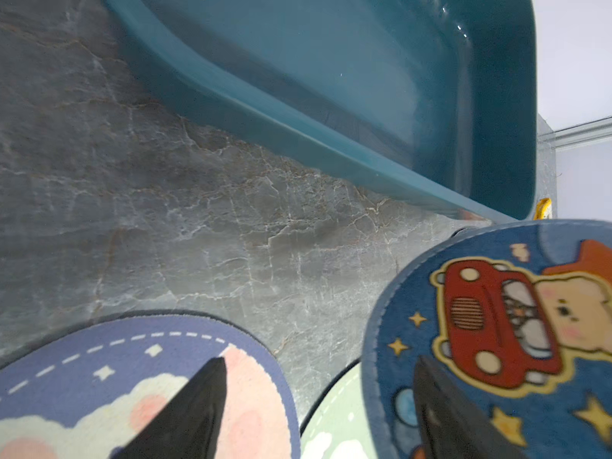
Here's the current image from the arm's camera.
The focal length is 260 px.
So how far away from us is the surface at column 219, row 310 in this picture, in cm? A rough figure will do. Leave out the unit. 15
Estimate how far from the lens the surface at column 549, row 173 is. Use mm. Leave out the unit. 524
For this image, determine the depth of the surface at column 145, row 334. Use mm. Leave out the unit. 127
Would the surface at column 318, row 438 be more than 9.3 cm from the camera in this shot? yep
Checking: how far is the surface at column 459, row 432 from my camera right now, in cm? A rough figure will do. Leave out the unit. 7
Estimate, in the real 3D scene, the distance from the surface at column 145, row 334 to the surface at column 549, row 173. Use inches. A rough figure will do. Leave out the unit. 29
